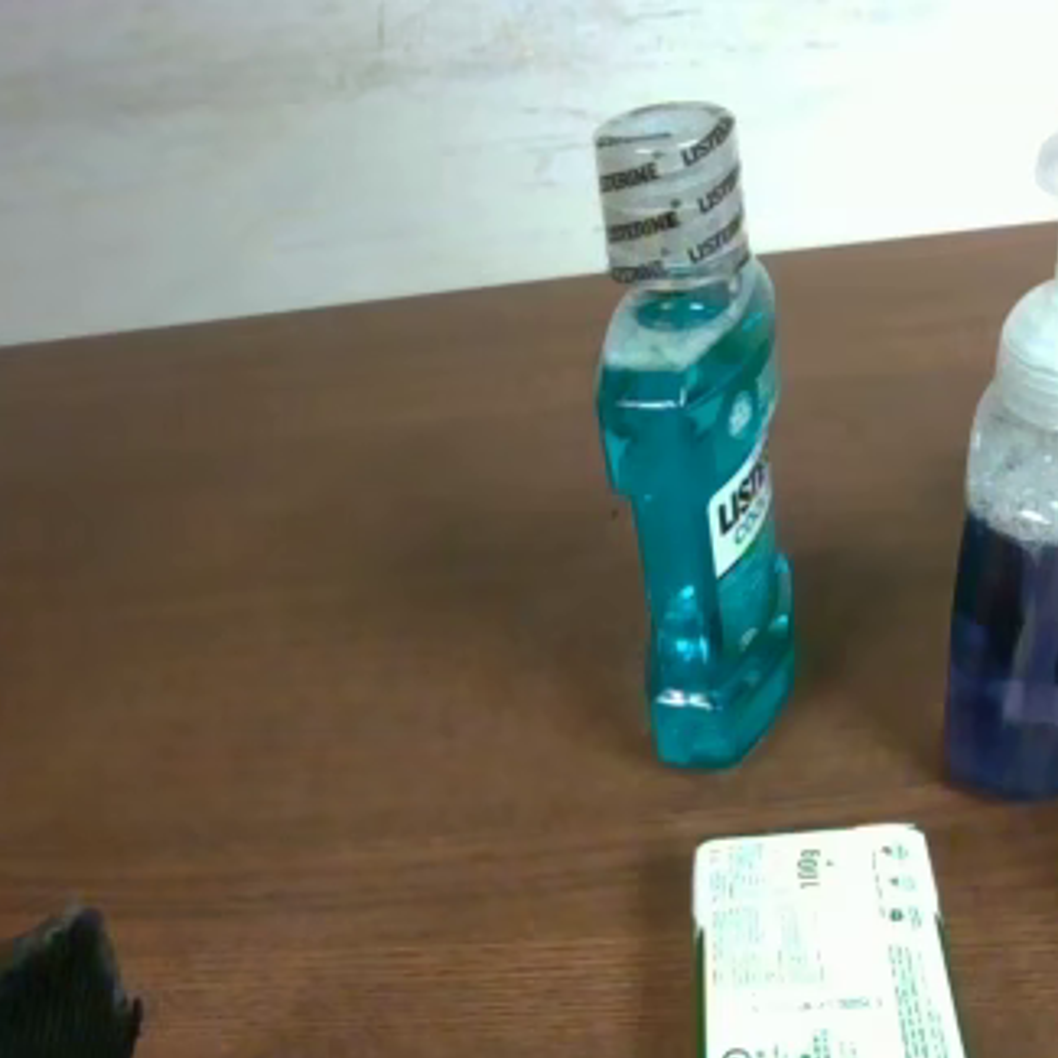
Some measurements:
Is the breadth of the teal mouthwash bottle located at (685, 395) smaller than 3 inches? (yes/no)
yes
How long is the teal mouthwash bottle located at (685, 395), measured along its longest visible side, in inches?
Estimated 6.9 inches.
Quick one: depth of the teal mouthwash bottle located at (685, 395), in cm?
That's 23.7 centimetres.
